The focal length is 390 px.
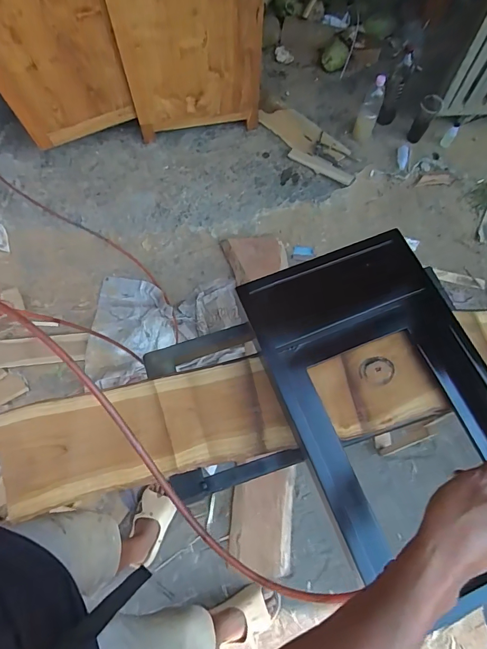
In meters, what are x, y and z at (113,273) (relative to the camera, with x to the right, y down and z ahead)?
(-0.493, -0.195, 1.469)

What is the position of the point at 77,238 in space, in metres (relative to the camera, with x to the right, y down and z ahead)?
(-0.639, -0.332, 1.493)

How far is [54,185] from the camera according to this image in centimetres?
151.1

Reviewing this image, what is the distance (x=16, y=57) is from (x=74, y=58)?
16.7cm

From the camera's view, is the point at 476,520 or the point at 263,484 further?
the point at 263,484

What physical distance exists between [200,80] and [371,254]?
108.3 centimetres

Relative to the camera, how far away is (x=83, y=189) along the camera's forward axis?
4.888ft

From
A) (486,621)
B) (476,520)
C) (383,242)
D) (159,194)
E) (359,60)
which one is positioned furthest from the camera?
(359,60)

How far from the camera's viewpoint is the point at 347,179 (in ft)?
4.991

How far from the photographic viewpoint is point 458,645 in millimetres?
1111

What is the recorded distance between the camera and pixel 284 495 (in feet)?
4.098

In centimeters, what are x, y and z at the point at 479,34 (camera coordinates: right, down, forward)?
(76.6, -94.2, 125.7)

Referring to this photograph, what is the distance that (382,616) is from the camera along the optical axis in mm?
294

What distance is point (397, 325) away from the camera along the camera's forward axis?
2.101 ft

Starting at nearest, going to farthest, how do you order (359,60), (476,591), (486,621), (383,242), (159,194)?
(476,591)
(383,242)
(486,621)
(159,194)
(359,60)

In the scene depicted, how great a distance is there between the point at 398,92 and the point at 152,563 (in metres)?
1.875

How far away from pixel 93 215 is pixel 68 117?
334mm

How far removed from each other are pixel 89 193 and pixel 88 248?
21.1 cm

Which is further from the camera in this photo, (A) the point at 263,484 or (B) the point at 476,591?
(A) the point at 263,484

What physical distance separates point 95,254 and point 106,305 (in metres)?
0.209

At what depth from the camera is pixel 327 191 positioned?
1.524 m

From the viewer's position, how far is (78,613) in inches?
16.73
